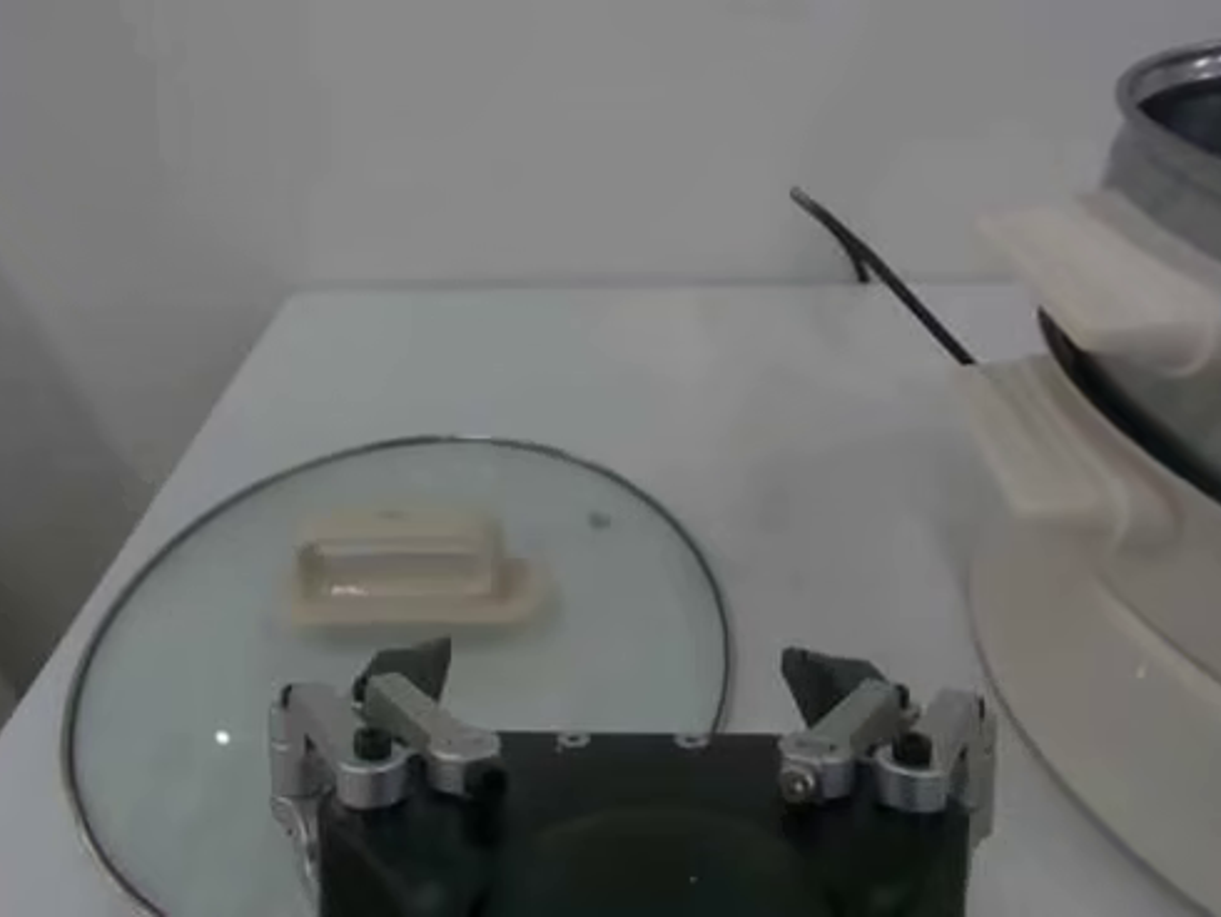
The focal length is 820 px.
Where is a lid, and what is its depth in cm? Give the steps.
Pixel: (611, 664)
Endpoints: (70, 792), (675, 520)
Span in the image = sqrt((675 - 70)^2 + (792 - 520)^2) = 663 px
Actual span: about 27.4 cm
Depth = focal length * actual span / span in the image = 820 * 27.4 / 663 = 33.9 cm
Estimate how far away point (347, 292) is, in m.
0.62
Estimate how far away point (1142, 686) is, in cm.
25.0
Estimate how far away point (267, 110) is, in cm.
55.2
